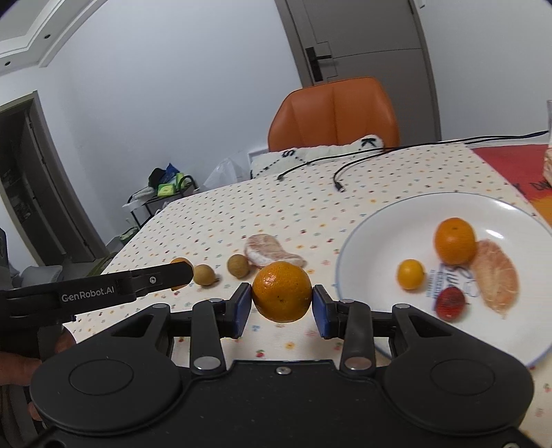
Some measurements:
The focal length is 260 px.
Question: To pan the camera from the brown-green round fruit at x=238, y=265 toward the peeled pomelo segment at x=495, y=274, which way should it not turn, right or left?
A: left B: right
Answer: A

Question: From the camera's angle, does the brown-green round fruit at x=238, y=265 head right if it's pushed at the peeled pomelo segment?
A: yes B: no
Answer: A

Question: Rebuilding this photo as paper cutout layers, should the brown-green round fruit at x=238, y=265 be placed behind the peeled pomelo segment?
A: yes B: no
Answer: A

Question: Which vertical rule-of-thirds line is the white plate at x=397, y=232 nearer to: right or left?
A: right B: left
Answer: A

